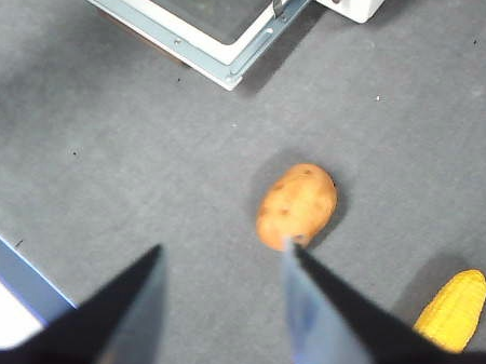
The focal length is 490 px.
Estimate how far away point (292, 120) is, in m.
0.53
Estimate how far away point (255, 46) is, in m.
0.52
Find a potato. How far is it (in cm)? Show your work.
Location: (299, 205)
Opposite edges: (264, 242), (327, 174)
Size in the image = √((327 − 264)² + (242 − 174)²) = 93 px
True size ≈ 8.7 cm
Distance = focal length × true size ÷ size in the image = 490 × 8.7 ÷ 93 = 45.8 cm
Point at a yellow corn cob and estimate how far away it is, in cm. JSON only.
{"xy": [448, 320], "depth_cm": 40.6}
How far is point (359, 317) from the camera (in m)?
0.09
